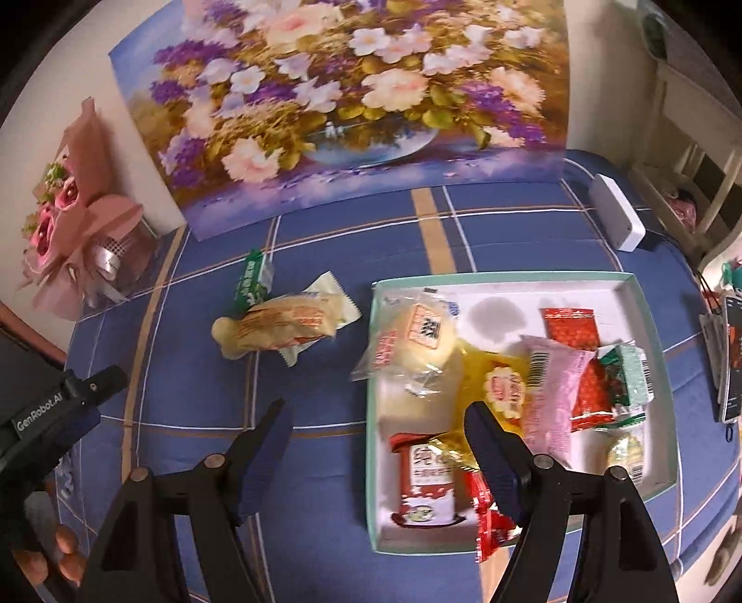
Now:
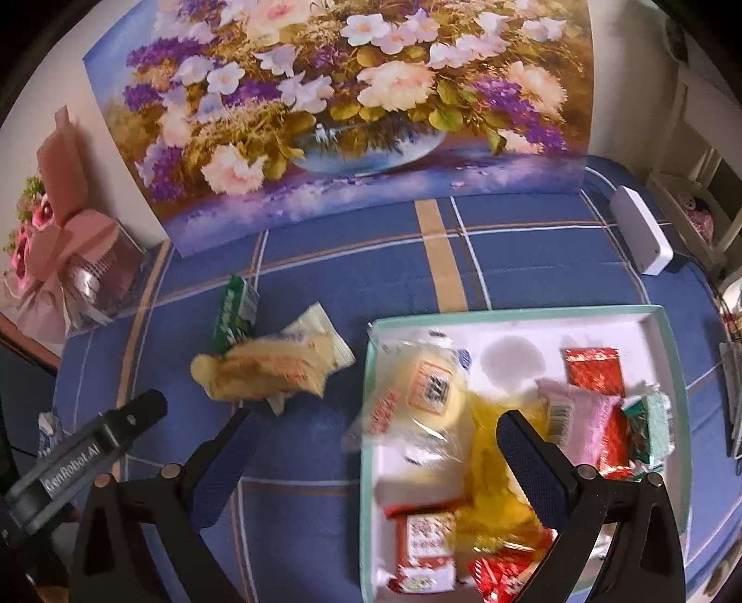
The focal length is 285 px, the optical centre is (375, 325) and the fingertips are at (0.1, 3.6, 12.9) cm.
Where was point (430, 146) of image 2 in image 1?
[424, 141]
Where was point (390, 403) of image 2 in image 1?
[392, 338]
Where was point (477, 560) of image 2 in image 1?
[474, 490]
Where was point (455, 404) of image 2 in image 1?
[447, 342]
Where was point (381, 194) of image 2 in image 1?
[382, 183]
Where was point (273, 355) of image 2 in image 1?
[292, 306]
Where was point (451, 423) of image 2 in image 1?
[444, 358]
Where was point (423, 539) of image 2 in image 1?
[424, 468]
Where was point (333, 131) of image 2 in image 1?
[341, 128]
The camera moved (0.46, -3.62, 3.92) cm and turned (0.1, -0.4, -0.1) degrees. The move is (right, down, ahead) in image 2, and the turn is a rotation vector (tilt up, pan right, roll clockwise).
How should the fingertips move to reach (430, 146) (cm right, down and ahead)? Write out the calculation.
Same point in image 1: (424, 141)
Lens distortion: too large to triangulate
Estimated depth: about 25.9 cm
Right of the camera: about 5.9 cm
Down from the camera: about -19.3 cm
Offset = (right, down, depth) - fingertips = (5.9, -19.3, 25.9) - (0.1, 3.6, 12.9) = (5.8, -22.9, 13.0) cm
Would the fingertips close on that exact spot? no
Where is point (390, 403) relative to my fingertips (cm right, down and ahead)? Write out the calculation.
Same point in image 1: (392, 338)
Lens distortion: small
Corrected for the turn = (392, 338) rotated by (-0.1, 0.4, 0.1) degrees = (394, 339)
Shift in y = 339 - 403 = -64 px
Pixels from centre = 339 - 325 = 14 px
Depth = (focal length * move down - pixels from centre * move ahead) / shift = (285 * (-3.62) - 14 * 3.92) / (-64) = (-1031.7 - 54.88) / (-64) = -1086.58 / (-64) = 17.0 cm
Right of the camera = (x - centre x) * depth / focal length = (390 - 375) * 17.0 / 285 = 0.9 cm
Down from the camera = (y - centre y) * depth / focal length = (403 - 325) * 17.0 / 285 = 4.7 cm
Offset = (right, down, depth) - fingertips = (0.9, 4.7, 17.0) - (0.1, 3.6, 12.9) = (0.8, 1.1, 4.1) cm
Would the fingertips close on that exact spot? no
